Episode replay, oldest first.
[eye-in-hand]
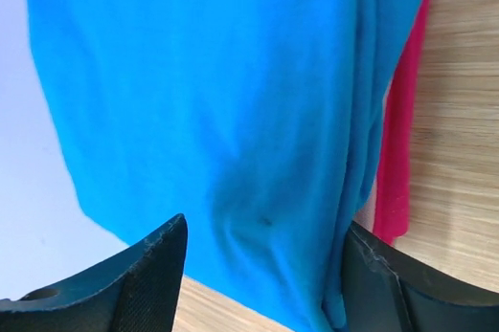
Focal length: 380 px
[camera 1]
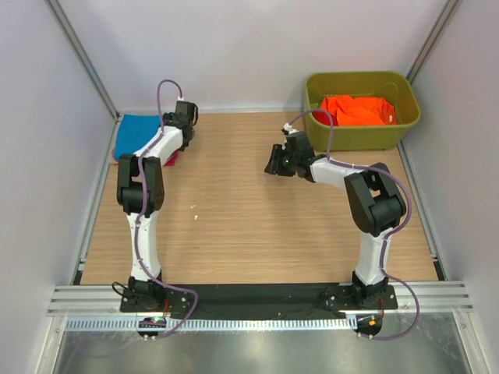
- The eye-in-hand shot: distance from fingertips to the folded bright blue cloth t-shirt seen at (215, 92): 2.2 inches.
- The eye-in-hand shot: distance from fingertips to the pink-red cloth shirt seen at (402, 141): 2.8 inches.
